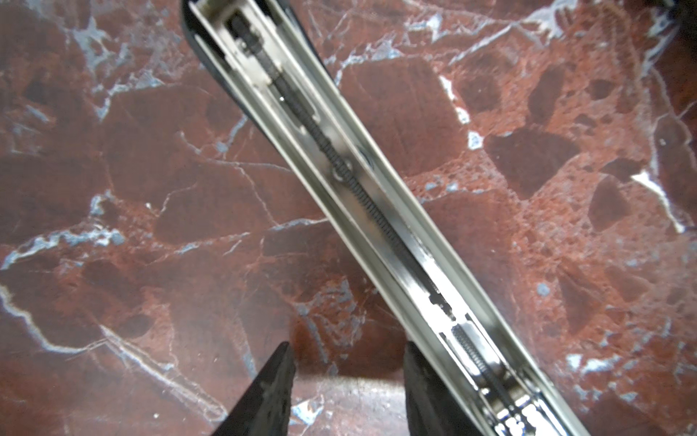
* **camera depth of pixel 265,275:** 9.7 centimetres
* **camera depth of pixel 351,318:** 9.7 centimetres
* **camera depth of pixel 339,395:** 10.1 centimetres
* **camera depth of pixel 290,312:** 9.8 centimetres
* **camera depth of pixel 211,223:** 9.6 centimetres
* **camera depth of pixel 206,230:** 9.7 centimetres
